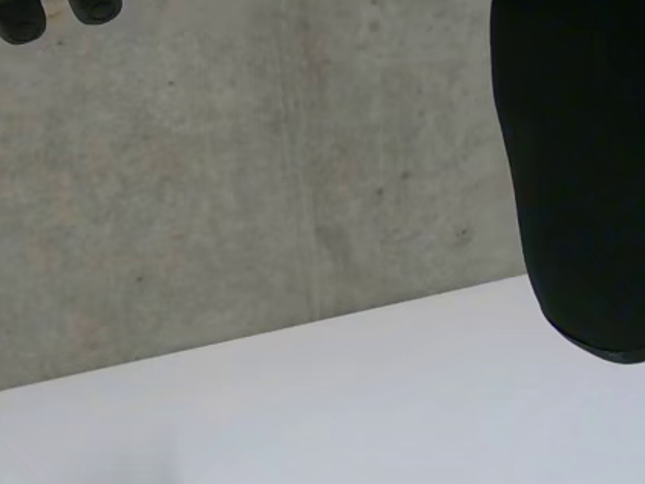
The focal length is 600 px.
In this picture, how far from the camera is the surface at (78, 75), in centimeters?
62.4

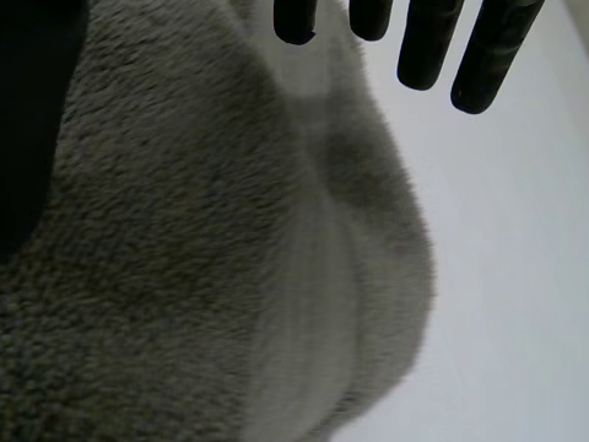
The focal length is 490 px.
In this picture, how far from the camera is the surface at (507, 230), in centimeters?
38.1

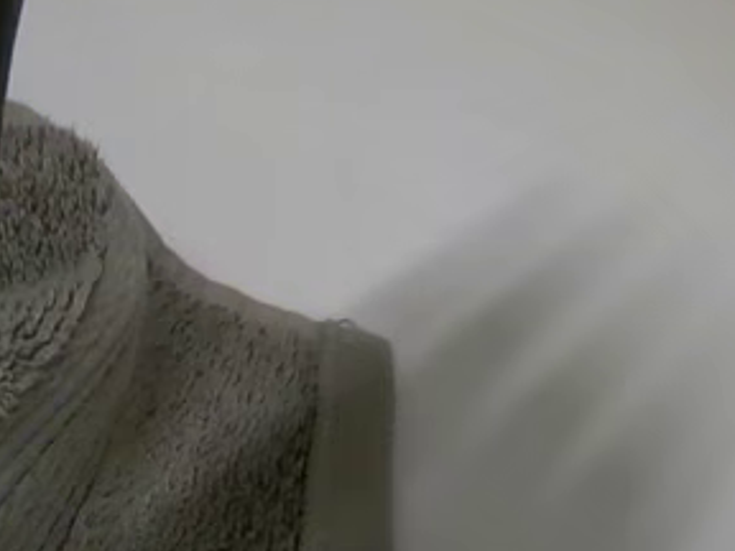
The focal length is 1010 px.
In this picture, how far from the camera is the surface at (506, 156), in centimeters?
39.3

